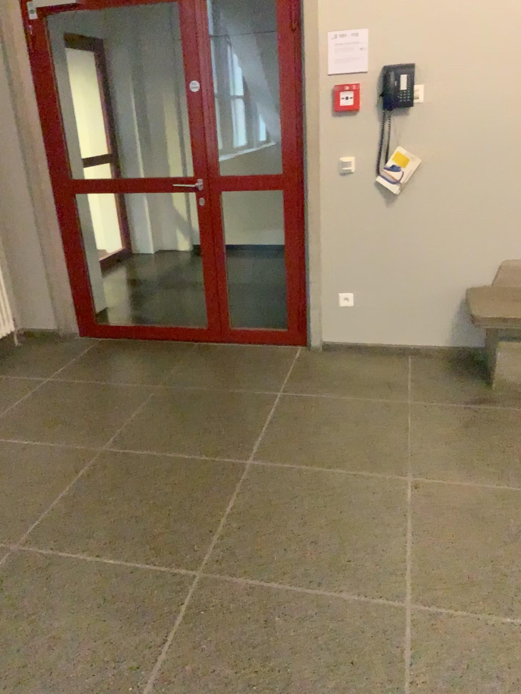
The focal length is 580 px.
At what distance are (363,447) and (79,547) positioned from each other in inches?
50.6

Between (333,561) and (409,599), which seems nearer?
(409,599)

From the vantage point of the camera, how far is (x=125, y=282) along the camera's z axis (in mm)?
4926

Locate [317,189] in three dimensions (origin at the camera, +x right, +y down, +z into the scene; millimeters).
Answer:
(340, -877, 3385)

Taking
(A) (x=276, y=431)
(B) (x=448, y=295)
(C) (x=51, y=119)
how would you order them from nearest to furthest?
1. (A) (x=276, y=431)
2. (B) (x=448, y=295)
3. (C) (x=51, y=119)

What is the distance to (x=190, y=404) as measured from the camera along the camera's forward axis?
3.13m

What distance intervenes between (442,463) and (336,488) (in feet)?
1.61

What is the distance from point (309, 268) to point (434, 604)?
2.22m

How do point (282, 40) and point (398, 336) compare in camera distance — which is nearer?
point (282, 40)

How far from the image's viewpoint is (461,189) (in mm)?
3174

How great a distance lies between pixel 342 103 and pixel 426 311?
4.25 feet

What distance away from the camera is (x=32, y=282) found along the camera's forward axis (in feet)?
13.4

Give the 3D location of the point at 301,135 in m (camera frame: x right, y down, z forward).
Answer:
(0.24, -1.18, 3.33)

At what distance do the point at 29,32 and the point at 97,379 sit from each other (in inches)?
83.6

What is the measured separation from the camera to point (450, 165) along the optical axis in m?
3.14

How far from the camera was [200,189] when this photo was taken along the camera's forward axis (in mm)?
3564

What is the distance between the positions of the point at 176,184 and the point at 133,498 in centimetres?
210

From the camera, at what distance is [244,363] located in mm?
3613

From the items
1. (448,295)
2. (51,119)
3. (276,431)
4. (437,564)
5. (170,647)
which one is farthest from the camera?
(51,119)

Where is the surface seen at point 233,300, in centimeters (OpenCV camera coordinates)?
(-18, -27, 405)

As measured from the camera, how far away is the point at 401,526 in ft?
7.00

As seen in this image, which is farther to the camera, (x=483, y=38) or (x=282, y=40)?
(x=282, y=40)

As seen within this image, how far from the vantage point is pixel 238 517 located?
7.31 ft
